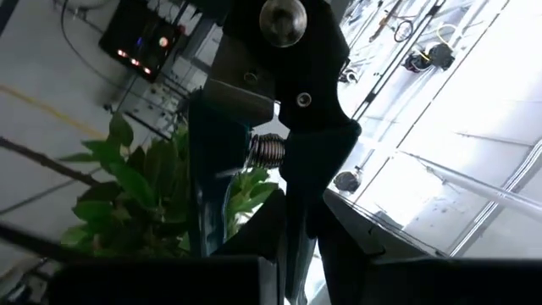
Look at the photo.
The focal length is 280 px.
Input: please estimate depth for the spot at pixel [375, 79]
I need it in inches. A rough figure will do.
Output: Approx. 145 in.
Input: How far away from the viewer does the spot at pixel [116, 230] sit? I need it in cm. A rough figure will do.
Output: Approx. 20 cm.
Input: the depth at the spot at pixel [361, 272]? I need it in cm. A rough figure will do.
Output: Approx. 6 cm.
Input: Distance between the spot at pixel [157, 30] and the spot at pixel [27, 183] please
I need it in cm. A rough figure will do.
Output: Approx. 190 cm.
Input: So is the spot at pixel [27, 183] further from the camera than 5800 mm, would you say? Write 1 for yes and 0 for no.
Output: 0
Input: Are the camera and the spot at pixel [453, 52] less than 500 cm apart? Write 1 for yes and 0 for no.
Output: 1
